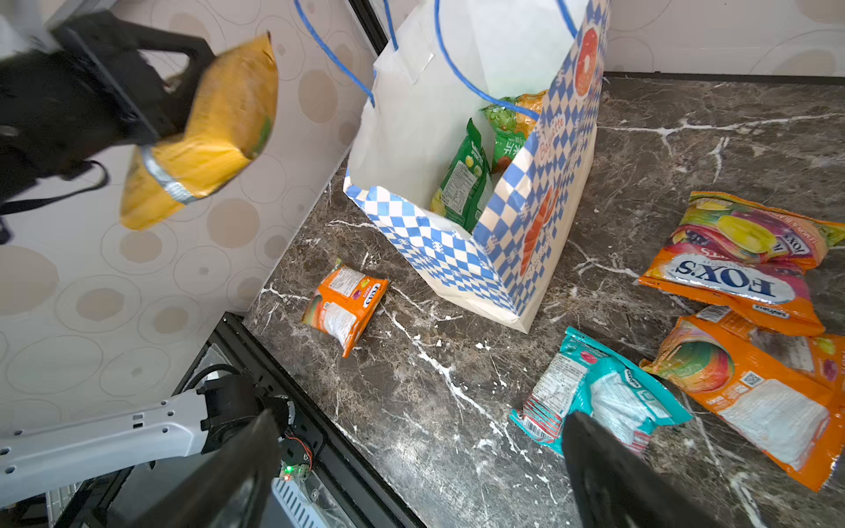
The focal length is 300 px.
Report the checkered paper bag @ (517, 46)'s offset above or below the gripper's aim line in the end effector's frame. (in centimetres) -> In the gripper's frame, the vertical correction needed to align with the checkered paper bag @ (517, 46) is 14.7 centimetres up.
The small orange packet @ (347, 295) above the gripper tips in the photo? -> Yep.
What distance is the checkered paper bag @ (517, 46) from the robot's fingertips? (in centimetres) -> Distance is 42.2 centimetres.
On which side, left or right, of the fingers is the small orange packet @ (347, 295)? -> It's left for the small orange packet @ (347, 295).
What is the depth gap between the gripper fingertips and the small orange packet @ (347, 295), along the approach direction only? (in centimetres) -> Roughly 37.4 centimetres.
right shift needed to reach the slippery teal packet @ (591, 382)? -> Yep.
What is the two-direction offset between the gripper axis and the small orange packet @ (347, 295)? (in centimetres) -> The sideways and vertical offset from the gripper's axis to the small orange packet @ (347, 295) is 13.1 centimetres to the left and 19.3 centimetres down.
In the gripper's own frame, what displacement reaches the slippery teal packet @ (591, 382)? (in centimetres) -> Move 18.6 centimetres to the right, 16.9 centimetres down and 17.6 centimetres forward.
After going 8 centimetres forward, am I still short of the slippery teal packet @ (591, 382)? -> Yep.
